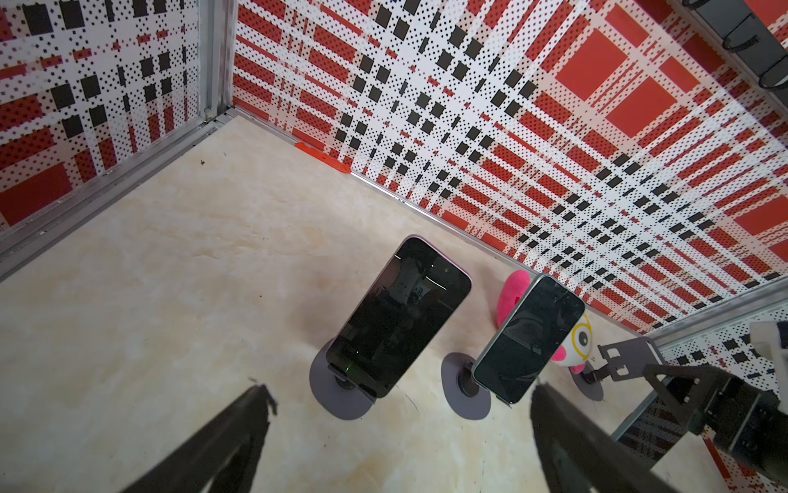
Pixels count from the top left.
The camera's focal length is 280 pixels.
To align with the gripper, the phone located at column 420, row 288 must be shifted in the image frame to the left.
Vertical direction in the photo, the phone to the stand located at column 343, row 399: down.
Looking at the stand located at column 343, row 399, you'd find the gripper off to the right in this shot.
